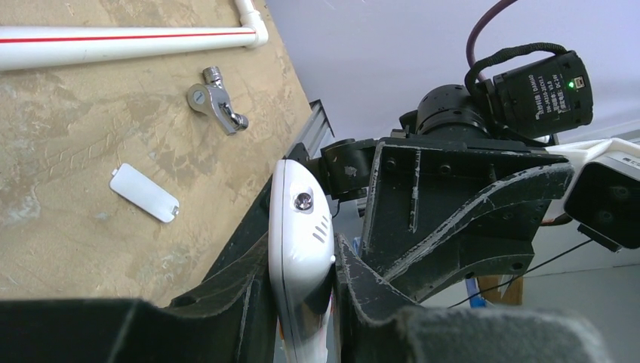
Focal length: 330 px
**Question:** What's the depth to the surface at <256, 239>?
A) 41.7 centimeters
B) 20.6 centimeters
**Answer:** A

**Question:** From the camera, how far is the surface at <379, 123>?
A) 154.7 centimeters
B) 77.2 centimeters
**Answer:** B

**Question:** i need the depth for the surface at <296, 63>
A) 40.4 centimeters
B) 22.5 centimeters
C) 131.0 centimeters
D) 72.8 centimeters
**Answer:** D

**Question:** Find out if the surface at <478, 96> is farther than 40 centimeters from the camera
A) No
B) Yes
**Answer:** A

